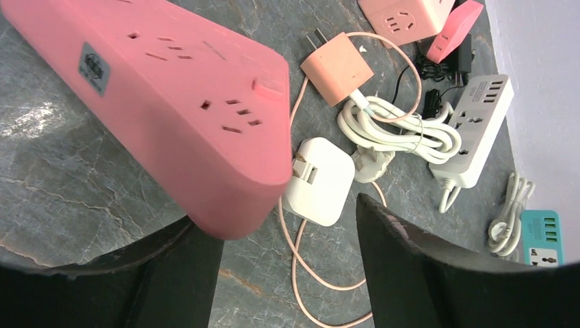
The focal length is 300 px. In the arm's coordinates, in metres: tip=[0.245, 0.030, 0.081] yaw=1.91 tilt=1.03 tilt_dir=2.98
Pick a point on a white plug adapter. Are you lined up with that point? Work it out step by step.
White plug adapter: pixel (314, 195)
Going straight down, the gripper lands at: (225, 189)
Error right in the picture ≈ 0.067 m
Error up in the picture ≈ -0.008 m
Picture right, in the arm's axes = (cos(yaw), sin(yaw)) = (cos(1.91), sin(1.91)) = (-0.333, 0.943)
Picture up, in the arm's axes = (-sin(yaw), cos(yaw)) = (-0.943, -0.333)
Move = error right × picture right + error up × picture up = 0.067 × (-0.333, 0.943) + (-0.008) × (-0.943, -0.333) = (-0.015, 0.066) m
New position = tip + move = (0.245, 0.030) + (-0.015, 0.066) = (0.230, 0.096) m
Distance to move = √((-0.015)² + 0.066²) = 0.068 m
Lined up (within 0.02 m)? 0.068 ≥ 0.02, so no
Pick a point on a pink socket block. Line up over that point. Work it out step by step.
Pink socket block: pixel (158, 104)
Going straight down, the gripper lands at: (225, 189)
Error right in the picture ≈ -0.068 m
Error up in the picture ≈ 0.039 m
Picture right, in the arm's axes = (cos(yaw), sin(yaw)) = (cos(1.91), sin(1.91)) = (-0.333, 0.943)
Picture up, in the arm's axes = (-sin(yaw), cos(yaw)) = (-0.943, -0.333)
Move = error right × picture right + error up × picture up = -0.068 × (-0.333, 0.943) + 0.039 × (-0.943, -0.333) = (-0.014, -0.077) m
New position = tip + move = (0.245, 0.030) + (-0.014, -0.077) = (0.231, -0.047) m
Distance to move = √((-0.014)² + (-0.077)²) = 0.078 m
Lined up already (within 0.02 m)? 0.078 ≥ 0.02, so no
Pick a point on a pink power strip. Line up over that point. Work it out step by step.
Pink power strip: pixel (464, 16)
Going straight down, the gripper lands at: (225, 189)
Error right in the picture ≈ 0.237 m
Error up in the picture ≈ 0.166 m
Picture right, in the arm's axes = (cos(yaw), sin(yaw)) = (cos(1.91), sin(1.91)) = (-0.333, 0.943)
Picture up, in the arm's axes = (-sin(yaw), cos(yaw)) = (-0.943, -0.333)
Move = error right × picture right + error up × picture up = 0.237 × (-0.333, 0.943) + 0.166 × (-0.943, -0.333) = (-0.235, 0.168) m
New position = tip + move = (0.245, 0.030) + (-0.235, 0.168) = (0.010, 0.198) m
Distance to move = √((-0.235)² + 0.168²) = 0.289 m
Lined up already (within 0.02 m)? 0.289 ≥ 0.02, so no
